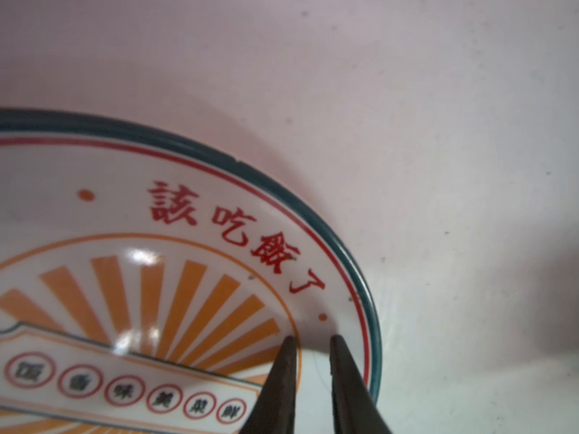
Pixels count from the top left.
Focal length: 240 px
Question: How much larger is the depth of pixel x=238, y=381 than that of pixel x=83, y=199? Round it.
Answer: Approx. 3 cm.

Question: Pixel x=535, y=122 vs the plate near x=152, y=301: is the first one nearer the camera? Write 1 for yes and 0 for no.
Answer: 0

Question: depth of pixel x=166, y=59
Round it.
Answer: Approx. 7 cm.

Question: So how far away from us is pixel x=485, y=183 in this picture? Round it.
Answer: Approx. 11 cm.

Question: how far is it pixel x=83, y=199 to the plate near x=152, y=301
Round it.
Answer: Approx. 3 cm.

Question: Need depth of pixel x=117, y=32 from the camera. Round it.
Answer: Approx. 7 cm.

